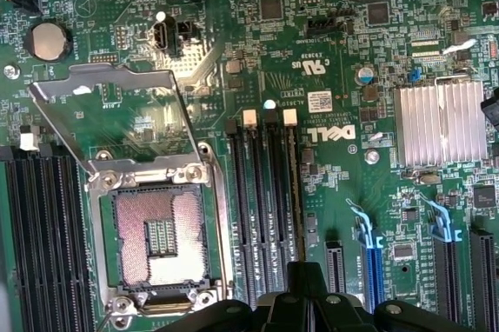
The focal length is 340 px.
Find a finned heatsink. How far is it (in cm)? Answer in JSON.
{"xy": [439, 117], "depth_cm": 18.1}
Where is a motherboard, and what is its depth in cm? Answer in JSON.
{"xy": [209, 130], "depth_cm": 19.2}
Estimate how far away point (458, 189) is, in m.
0.19
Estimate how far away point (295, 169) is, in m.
0.19
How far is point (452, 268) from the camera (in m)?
0.19
